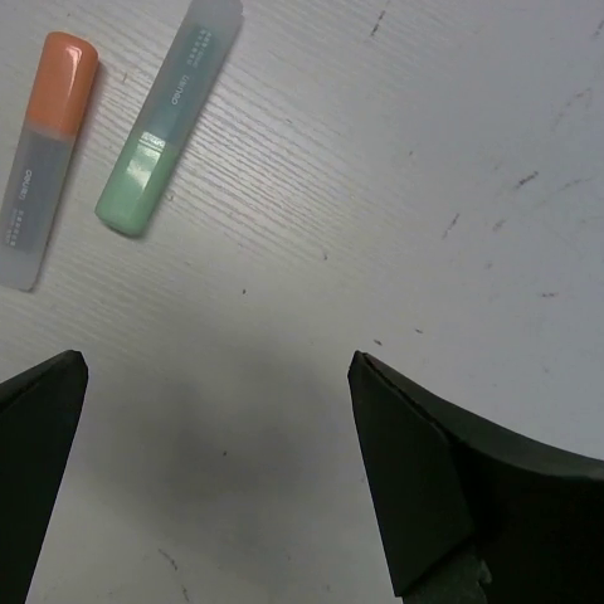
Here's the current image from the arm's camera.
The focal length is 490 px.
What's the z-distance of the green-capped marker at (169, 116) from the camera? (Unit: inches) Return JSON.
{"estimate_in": 8.8}
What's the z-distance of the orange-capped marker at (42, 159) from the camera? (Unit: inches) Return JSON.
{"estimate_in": 8.8}
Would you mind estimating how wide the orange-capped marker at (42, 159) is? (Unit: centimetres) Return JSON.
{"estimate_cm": 2.4}
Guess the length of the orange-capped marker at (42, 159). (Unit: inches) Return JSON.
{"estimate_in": 4.7}
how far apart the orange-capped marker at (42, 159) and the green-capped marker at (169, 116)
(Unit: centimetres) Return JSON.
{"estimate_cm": 6.2}
